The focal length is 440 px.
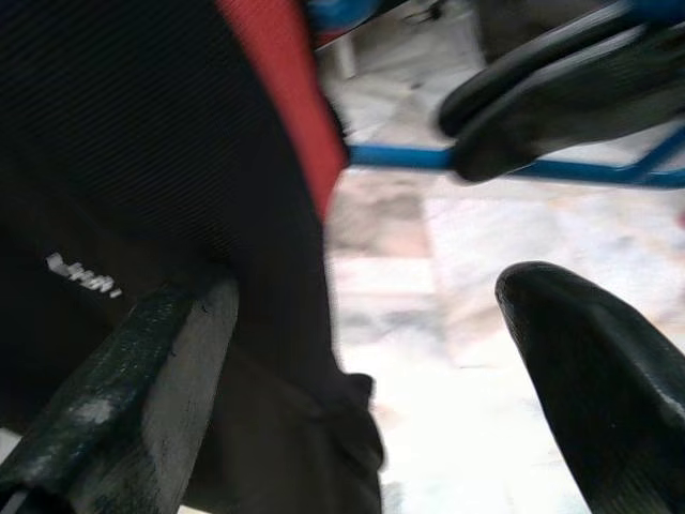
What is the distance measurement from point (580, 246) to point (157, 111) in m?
1.029

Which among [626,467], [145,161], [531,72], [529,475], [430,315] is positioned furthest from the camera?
[430,315]

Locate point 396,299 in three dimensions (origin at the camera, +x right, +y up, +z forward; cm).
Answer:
(10.9, -9.2, 94.9)

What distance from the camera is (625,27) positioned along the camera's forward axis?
122mm

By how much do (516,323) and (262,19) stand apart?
8.0cm

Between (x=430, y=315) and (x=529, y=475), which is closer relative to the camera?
(x=529, y=475)

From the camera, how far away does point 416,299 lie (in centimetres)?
94.1

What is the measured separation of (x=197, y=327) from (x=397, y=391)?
0.813m

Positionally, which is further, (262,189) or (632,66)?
(632,66)

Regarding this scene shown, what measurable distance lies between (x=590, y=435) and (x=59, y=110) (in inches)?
4.09

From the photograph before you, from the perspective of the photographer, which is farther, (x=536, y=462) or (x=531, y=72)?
(x=536, y=462)

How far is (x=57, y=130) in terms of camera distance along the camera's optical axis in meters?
0.076

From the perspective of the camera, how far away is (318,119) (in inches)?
3.87

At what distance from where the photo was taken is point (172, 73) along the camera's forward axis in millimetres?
74

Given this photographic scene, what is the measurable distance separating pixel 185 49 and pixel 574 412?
9.0cm

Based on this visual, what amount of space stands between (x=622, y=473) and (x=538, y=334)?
29mm

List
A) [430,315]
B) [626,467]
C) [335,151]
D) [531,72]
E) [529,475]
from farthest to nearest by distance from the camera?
[430,315] → [529,475] → [531,72] → [335,151] → [626,467]

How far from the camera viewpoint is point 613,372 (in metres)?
0.064

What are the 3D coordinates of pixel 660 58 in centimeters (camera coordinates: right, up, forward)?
(8.1, 5.1, 11.1)

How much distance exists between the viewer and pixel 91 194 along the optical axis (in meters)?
0.088

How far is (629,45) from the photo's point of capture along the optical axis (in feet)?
0.381

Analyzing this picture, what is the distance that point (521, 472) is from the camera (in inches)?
27.96

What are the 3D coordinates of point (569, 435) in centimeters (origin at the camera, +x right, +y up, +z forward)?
(3.9, -3.1, 7.5)
